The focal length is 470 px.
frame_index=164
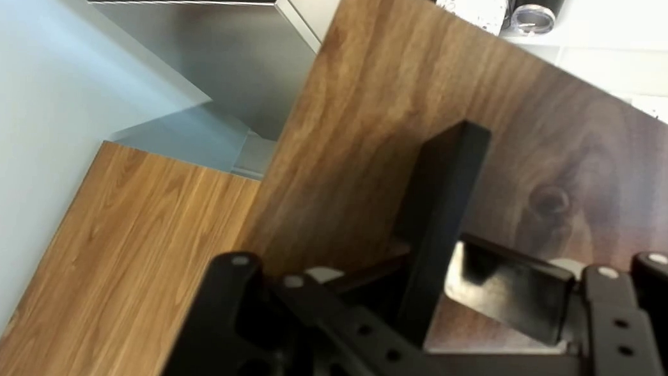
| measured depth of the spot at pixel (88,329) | 28 in |
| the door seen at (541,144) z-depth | 6 in |
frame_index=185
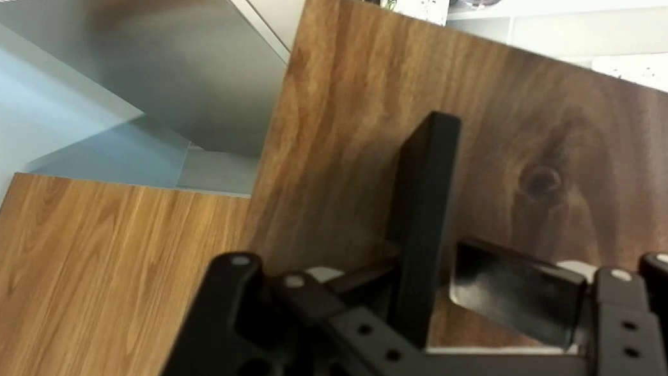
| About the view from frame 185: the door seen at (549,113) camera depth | 7 in |
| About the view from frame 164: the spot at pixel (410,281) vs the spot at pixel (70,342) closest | The spot at pixel (410,281) |
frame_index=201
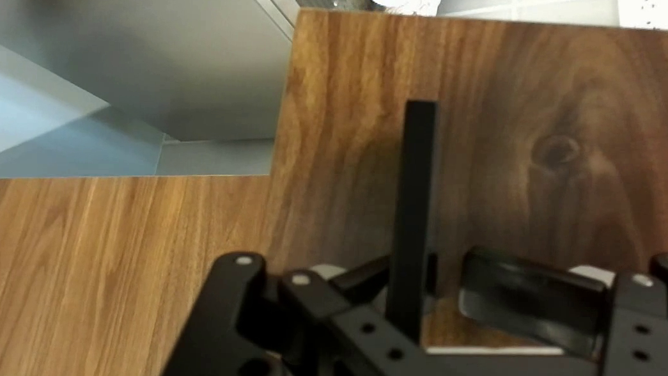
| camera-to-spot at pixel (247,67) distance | 24 in |
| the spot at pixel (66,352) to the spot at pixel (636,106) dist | 20 in |
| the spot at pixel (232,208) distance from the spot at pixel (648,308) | 14 in |
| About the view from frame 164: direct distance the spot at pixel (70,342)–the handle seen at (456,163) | 31 in |
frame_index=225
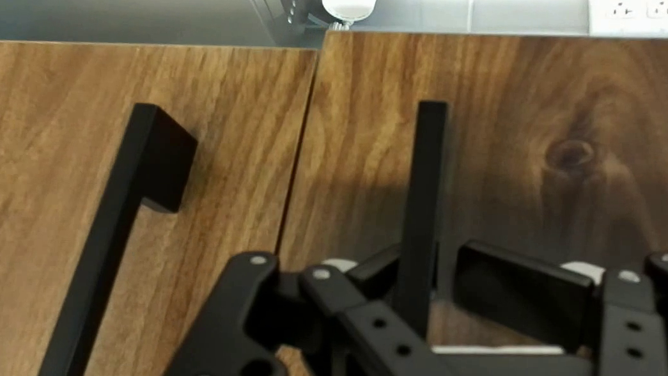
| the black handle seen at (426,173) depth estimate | 5 in |
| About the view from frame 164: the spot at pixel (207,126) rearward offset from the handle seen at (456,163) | 40 in |
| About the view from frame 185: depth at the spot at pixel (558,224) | 7 in |
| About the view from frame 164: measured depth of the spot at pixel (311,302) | 4 in |
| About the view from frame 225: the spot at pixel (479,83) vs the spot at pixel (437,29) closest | The spot at pixel (479,83) |
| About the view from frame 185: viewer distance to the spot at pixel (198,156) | 43 in |
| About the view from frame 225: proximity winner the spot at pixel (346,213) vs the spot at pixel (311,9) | The spot at pixel (346,213) |
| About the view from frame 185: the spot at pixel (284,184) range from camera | 6 in |
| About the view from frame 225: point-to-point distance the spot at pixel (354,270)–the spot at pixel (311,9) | 20 in |
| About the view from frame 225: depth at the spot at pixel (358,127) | 7 in |
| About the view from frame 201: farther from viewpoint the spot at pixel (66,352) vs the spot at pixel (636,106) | The spot at pixel (66,352) |
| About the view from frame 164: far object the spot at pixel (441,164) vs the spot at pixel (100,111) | The spot at pixel (100,111) |
